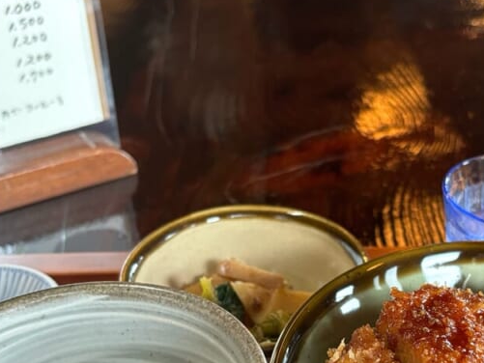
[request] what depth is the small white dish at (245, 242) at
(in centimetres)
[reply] The range from the camera to the small white dish at (245, 242) is 48.8 centimetres.
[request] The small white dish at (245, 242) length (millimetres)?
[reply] The length of the small white dish at (245, 242) is about 108 millimetres.
